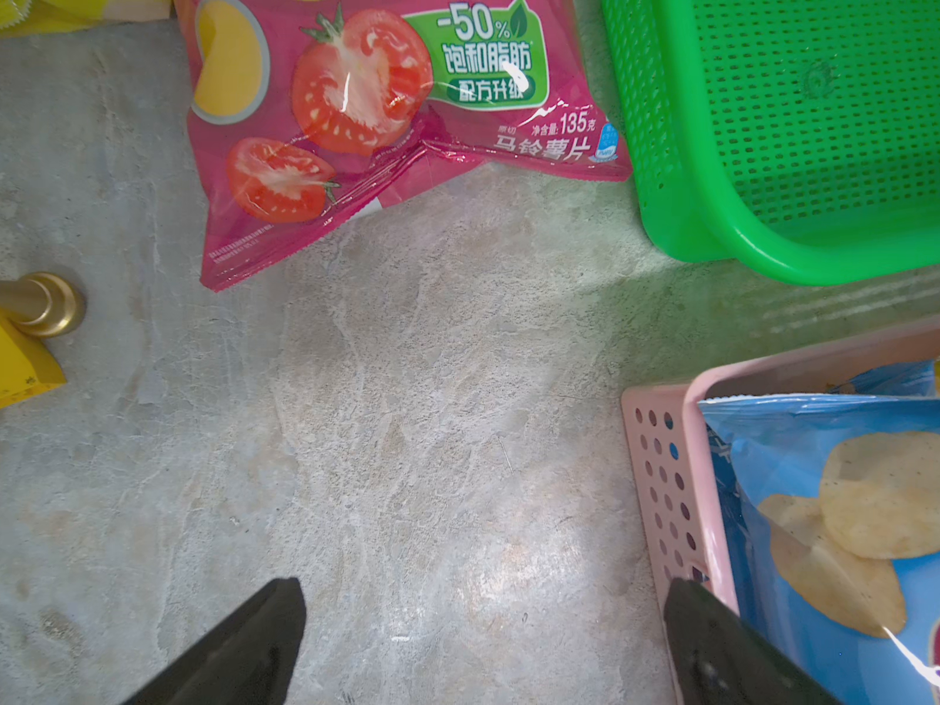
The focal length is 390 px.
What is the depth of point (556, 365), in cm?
24.6
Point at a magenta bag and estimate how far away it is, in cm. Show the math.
Location: (355, 101)
Edge pixels: (192, 145), (598, 108)
Size in pixels = sqrt((598 - 192)^2 + (145 - 108)^2) = 408 px
Real size ≈ 16.6 cm
Depth = focal length * real size / size in pixels = 390 * 16.6 / 408 = 15.9 cm
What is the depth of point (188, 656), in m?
0.069
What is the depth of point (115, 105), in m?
0.210
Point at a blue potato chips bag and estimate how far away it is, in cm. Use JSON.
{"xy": [903, 541], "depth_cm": 13.6}
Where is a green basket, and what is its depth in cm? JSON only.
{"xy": [848, 138], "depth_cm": 28.7}
